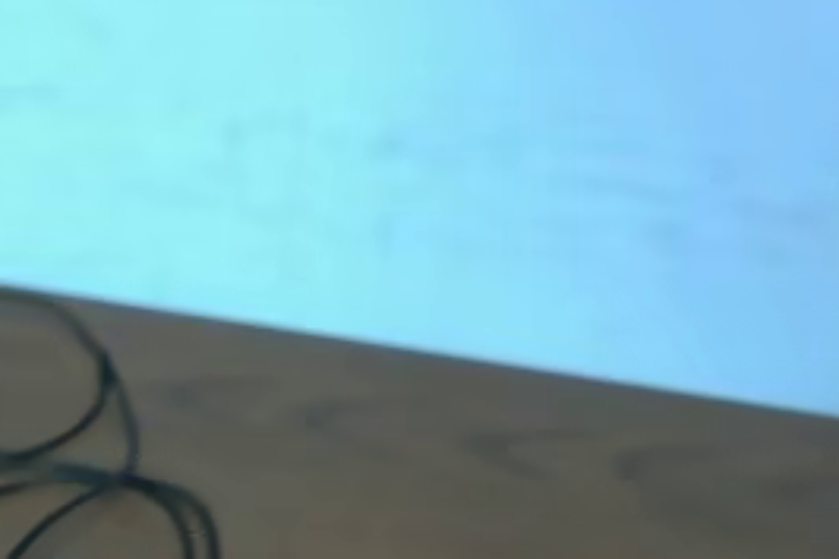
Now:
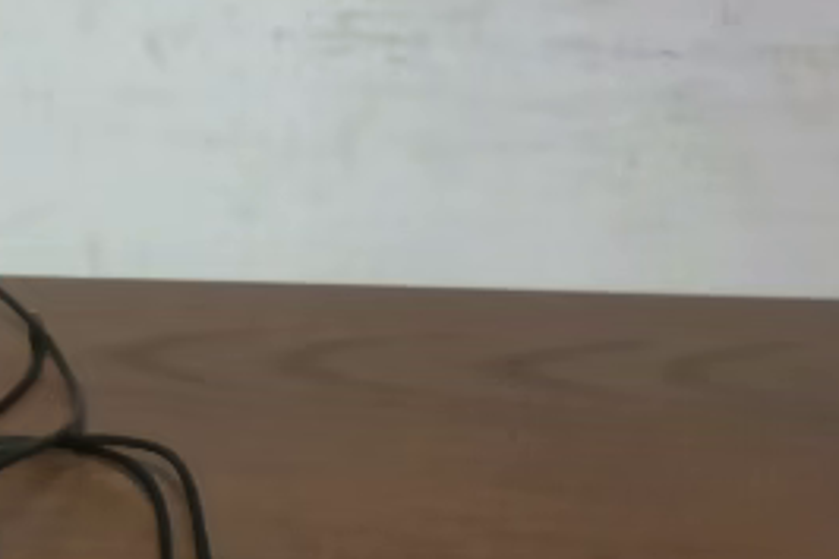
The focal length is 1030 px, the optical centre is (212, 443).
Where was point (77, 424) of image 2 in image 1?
[131, 462]
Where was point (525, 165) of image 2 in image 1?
[533, 266]
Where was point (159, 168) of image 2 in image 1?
[224, 229]
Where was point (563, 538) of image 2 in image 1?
out of view
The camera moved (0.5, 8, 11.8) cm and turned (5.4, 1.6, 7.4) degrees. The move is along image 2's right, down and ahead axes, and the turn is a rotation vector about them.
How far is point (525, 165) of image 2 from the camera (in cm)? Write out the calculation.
In image 1: (533, 266)
Lens distortion: small
With the camera's turn undone = (533, 266) rotated by (-5.4, -1.6, -7.4) degrees = (479, 328)
Shift in y = 328 - 165 = 163 px
Pixels from centre = 328 - 443 = -115 px
Depth = (focal length · move down - pixels from centre · move ahead) / shift = (1030 · 8 - (-115) · 11.8) / 163 = (8240 - (-1357)) / 163 = 9597 / 163 = 58.9 cm
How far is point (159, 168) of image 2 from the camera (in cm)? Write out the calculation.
In image 1: (224, 229)
Lens distortion: small
With the camera's turn undone = (224, 229) rotated by (-5.4, -1.6, -7.4) degrees = (174, 330)
Shift in y = 330 - 168 = 162 px
Pixels from centre = 330 - 443 = -113 px
Depth = (focal length · move down - pixels from centre · move ahead) / shift = (1030 · 8 - (-113) · 11.8) / 162 = (8240 - (-1333.4)) / 162 = 9573.4 / 162 = 59.1 cm
